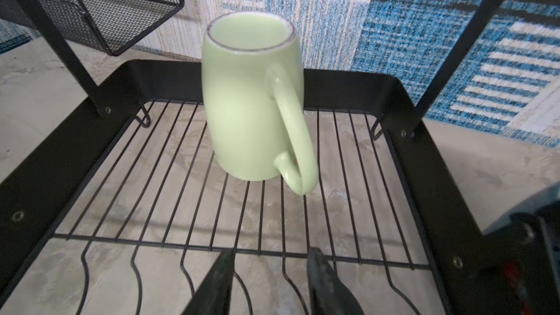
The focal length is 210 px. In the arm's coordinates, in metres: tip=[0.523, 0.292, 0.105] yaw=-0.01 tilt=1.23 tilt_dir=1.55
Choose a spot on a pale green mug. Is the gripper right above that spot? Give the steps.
Pale green mug: pixel (249, 103)
Going straight down, the gripper lands at: (269, 300)
Error right in the picture ≈ -0.015 m
Error up in the picture ≈ 0.089 m
Picture right, in the arm's axes = (cos(yaw), sin(yaw)) = (cos(-0.01), sin(-0.01)) = (1.000, -0.010)
Picture up, in the arm's axes = (-sin(yaw), cos(yaw)) = (0.010, 1.000)
Move = error right × picture right + error up × picture up = -0.015 × (1.000, -0.010) + 0.089 × (0.010, 1.000) = (-0.014, 0.089) m
New position = tip + move = (0.523, 0.292) + (-0.014, 0.089) = (0.509, 0.381) m
Distance to move = √((-0.014)² + 0.089²) = 0.090 m
Lined up (within 0.02 m)? 0.090 ≥ 0.02, so no
